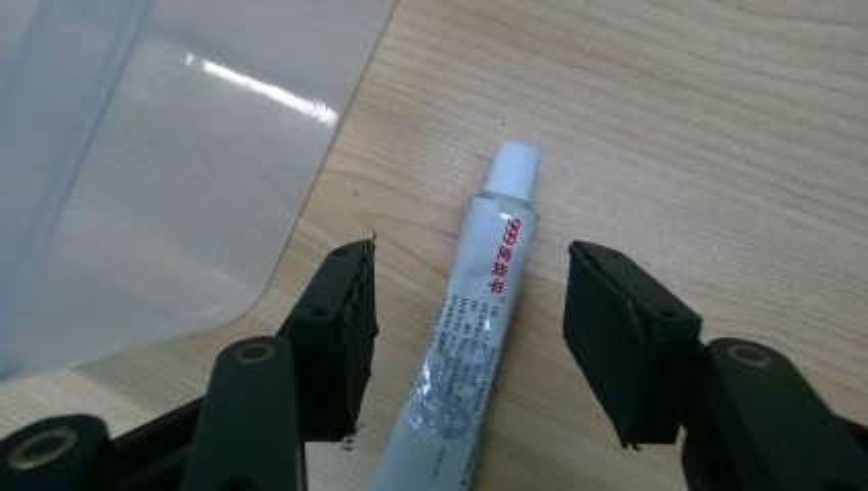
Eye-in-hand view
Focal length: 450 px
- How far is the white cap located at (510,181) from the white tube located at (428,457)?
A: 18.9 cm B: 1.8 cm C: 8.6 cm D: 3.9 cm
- C
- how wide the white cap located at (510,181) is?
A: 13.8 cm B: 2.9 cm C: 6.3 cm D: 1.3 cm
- D
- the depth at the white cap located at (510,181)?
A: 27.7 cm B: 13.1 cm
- B
